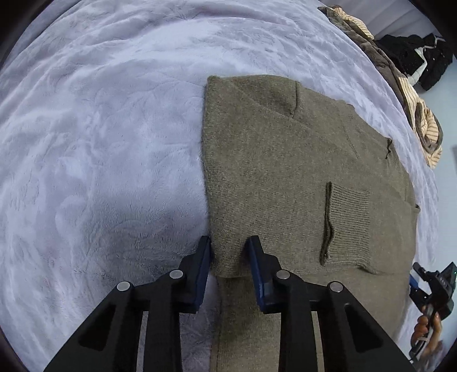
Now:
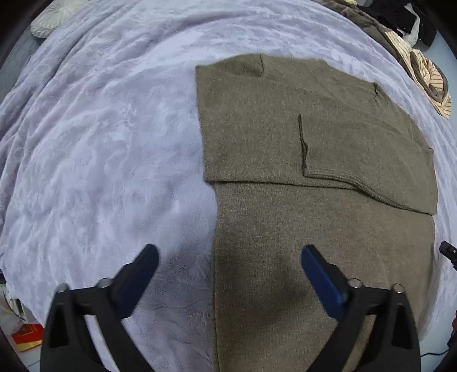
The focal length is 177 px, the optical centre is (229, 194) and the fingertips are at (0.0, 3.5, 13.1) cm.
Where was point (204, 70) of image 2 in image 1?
[221, 88]
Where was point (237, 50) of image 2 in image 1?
[263, 65]
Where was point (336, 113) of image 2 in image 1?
[358, 179]
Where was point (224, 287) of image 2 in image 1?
out of view
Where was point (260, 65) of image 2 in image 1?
[293, 99]
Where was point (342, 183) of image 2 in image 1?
[351, 266]
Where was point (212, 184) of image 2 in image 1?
[219, 279]
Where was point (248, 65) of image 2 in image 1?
[279, 94]
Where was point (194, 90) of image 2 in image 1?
[199, 114]
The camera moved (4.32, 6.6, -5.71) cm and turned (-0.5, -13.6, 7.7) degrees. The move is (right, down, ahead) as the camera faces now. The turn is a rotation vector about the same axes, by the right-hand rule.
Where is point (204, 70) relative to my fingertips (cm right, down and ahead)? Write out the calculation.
In image 1: (221, 88)
Lens distortion: too large to triangulate
Estimated depth: about 18.5 cm
Right of the camera: about -3.3 cm
Down from the camera: about -15.8 cm
Offset = (right, down, depth) - fingertips = (-3.3, -15.8, 18.5) - (0.0, 3.5, 13.1) = (-3.3, -19.3, 5.4) cm
Between the fingers? no
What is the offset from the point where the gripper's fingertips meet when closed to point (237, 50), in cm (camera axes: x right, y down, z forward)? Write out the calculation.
In image 1: (263, 65)
Lens distortion: large, but it mostly cancels out here
Corrected for the turn = (263, 65) rotated by (0.5, 13.6, -7.7) degrees = (290, 47)
Parallax in x = 290 - 237 = 53 px
Pixels from centre = 290 - 229 = 61 px
Depth = (focal length * move right - pixels from centre * move ahead) / parallax = (177 * 4.32 - 61 * (-5.71)) / 53 = (764.64 - (-348.31)) / 53 = 1112.95 / 53 = 21.0 cm
Right of the camera: about 1.2 cm
Down from the camera: about -22.6 cm
Offset = (right, down, depth) - fingertips = (1.2, -22.6, 21.0) - (0.0, 3.5, 13.1) = (1.2, -26.1, 7.9) cm
Between the fingers? no
